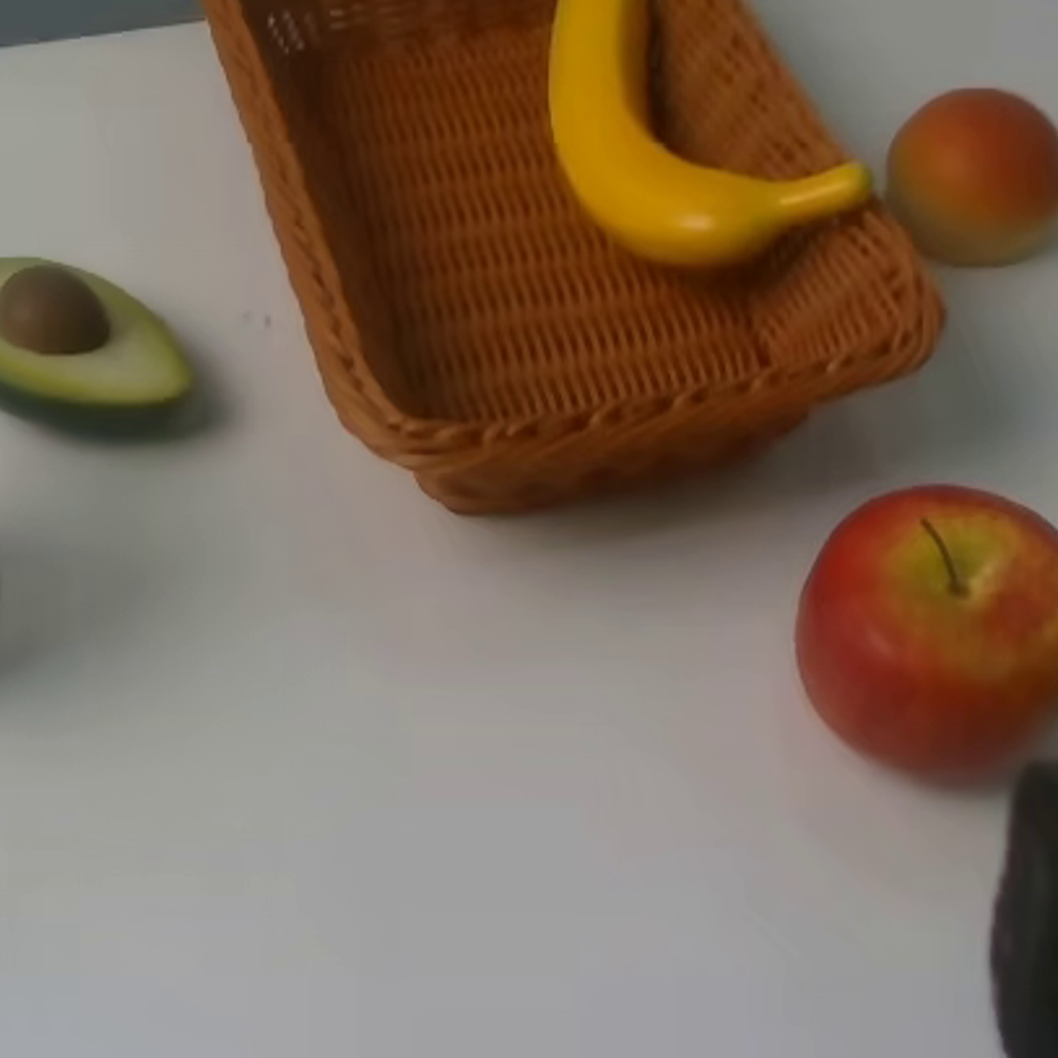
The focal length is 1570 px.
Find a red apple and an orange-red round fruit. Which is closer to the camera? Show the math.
Red apple: at (947, 625), depth ≈ 42.6 cm
Orange-red round fruit: at (981, 175), depth ≈ 58.1 cm
Comparison: 42.6 < 58.1
Closer: red apple
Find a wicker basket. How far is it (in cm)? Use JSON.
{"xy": [625, 448], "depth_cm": 46.4}
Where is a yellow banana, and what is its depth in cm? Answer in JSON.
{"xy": [635, 126], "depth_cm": 56.7}
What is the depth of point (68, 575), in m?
0.500
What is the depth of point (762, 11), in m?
0.702
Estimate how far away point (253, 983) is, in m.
0.421
